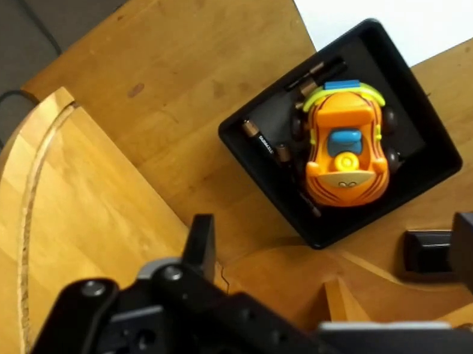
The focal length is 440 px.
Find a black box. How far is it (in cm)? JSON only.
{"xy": [419, 139], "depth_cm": 45.1}
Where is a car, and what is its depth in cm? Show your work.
Location: (347, 169)
Opposite edges: (347, 81), (352, 206)
Apparent size = sqrt((352 - 347)^2 + (206 - 81)^2) = 125 px
True size: about 11.6 cm
Distance = focal length * true size / apparent size = 440 * 11.6 / 125 = 40.8 cm
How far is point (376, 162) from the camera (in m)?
0.393
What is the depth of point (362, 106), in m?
0.373
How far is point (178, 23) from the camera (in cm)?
41.4
